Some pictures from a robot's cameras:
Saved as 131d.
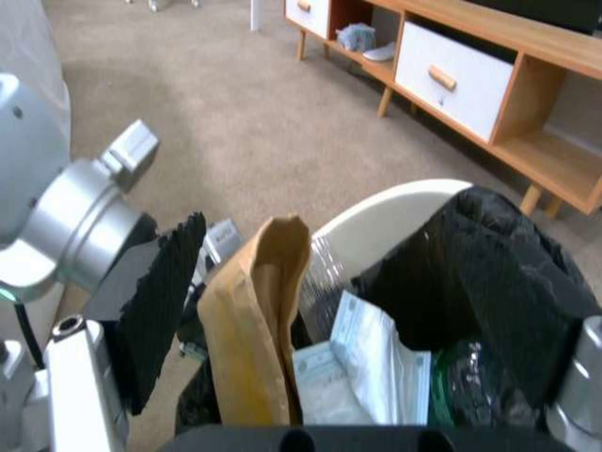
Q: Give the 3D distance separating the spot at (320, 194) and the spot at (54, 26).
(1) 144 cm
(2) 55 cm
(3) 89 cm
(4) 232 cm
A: (4) 232 cm
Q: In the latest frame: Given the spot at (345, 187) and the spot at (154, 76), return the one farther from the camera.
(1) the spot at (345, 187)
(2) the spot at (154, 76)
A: (2) the spot at (154, 76)
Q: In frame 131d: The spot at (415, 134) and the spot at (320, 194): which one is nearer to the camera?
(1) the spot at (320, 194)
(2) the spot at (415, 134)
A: (1) the spot at (320, 194)
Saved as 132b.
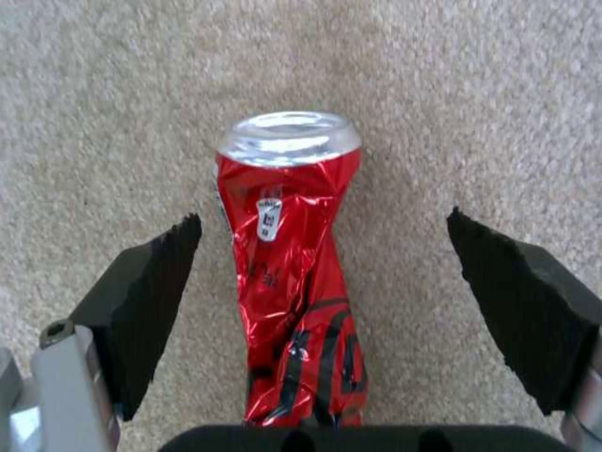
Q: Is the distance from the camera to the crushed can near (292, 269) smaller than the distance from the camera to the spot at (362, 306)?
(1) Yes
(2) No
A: (1) Yes
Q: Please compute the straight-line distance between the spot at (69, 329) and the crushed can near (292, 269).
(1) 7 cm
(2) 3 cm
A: (1) 7 cm
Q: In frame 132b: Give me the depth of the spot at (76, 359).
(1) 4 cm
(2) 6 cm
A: (2) 6 cm
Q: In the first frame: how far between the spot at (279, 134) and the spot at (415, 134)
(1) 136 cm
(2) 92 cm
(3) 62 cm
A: (3) 62 cm
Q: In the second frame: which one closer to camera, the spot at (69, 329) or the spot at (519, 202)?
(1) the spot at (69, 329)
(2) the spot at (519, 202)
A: (1) the spot at (69, 329)
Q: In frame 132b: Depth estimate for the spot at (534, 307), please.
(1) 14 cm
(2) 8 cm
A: (2) 8 cm
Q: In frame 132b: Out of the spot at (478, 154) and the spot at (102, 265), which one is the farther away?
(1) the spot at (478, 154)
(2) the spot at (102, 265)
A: (2) the spot at (102, 265)
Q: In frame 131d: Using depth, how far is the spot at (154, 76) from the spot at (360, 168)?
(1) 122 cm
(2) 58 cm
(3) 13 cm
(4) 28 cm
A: (1) 122 cm
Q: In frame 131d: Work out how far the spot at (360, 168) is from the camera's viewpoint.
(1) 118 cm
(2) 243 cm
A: (1) 118 cm
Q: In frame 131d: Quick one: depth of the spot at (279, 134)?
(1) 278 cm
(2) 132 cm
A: (2) 132 cm
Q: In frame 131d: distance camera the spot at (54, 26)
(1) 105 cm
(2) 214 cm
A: (2) 214 cm
